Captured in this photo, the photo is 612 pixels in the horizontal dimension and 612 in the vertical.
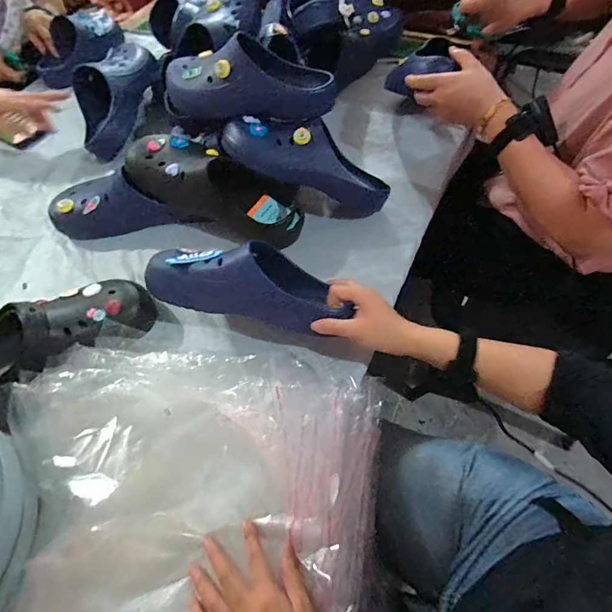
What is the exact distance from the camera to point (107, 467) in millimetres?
490

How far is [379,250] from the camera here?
645mm

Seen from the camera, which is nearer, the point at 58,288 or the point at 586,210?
the point at 586,210

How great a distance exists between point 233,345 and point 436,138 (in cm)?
53.3

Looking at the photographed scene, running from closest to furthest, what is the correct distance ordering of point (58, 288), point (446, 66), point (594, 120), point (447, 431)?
point (594, 120) < point (446, 66) < point (58, 288) < point (447, 431)

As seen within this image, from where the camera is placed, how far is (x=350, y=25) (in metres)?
0.838

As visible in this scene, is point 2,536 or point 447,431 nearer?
point 2,536

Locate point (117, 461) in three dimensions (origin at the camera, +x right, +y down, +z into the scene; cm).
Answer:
(-21.4, 17.8, 49.4)

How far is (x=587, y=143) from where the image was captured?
488mm

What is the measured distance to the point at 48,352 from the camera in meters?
0.530

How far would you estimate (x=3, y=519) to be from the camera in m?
0.458

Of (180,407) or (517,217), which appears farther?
(517,217)

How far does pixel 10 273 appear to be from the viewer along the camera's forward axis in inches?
26.80

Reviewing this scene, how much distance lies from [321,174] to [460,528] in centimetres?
51.3

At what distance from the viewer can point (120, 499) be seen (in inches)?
18.92

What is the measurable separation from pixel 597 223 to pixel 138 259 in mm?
662

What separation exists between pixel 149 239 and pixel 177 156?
154 mm

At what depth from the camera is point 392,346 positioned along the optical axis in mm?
461

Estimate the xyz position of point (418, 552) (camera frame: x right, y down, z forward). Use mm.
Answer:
(147, 318, 525)

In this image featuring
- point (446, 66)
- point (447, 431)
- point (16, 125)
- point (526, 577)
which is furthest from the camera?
point (447, 431)

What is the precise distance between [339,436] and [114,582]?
10.88 inches

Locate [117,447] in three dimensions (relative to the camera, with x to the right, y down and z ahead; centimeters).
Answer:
(-21.7, 16.4, 50.1)

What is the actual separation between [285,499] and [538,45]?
1355 millimetres
